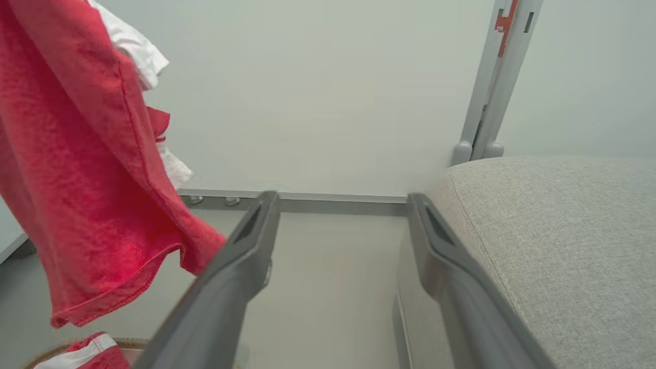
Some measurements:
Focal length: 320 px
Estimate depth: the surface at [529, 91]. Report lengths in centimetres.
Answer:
I'd say 63.7cm.
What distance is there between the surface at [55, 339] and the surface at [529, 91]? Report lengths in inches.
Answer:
Somewhere around 40.3in.
